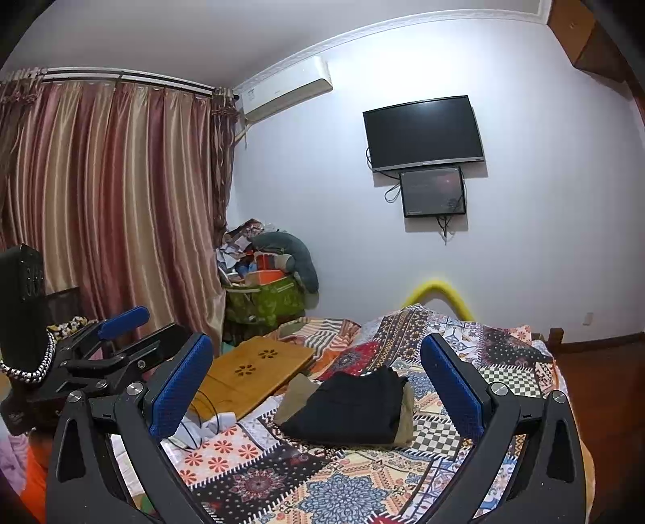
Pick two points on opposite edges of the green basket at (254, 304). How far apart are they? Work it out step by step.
Physical span ≈ 29.0 cm
Edges: (260, 285), (268, 325)
Span in the image = √((268 - 260)² + (325 - 285)²) = 41 px
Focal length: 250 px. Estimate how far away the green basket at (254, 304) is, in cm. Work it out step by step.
Distance = focal length × physical span / span in the image = 250 × 29.0 / 41 = 176.8 cm
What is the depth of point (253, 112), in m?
1.878
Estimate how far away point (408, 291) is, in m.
1.633
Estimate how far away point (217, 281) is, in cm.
187.0
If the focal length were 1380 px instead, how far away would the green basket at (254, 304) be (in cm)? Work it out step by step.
Distance = focal length × physical span / span in the image = 1380 × 29.0 / 41 = 976.1 cm
